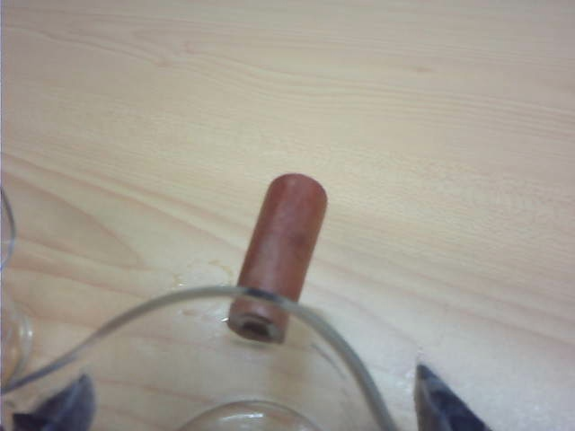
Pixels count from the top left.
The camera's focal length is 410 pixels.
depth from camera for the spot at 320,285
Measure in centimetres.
approximately 14.5 centimetres
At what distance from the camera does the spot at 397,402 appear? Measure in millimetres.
approximately 116 millimetres
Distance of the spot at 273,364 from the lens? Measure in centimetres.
approximately 12.3 centimetres
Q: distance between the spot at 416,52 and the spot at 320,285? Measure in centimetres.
approximately 19.3 centimetres
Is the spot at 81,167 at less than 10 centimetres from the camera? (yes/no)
no
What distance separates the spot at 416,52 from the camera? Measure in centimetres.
approximately 26.8 centimetres
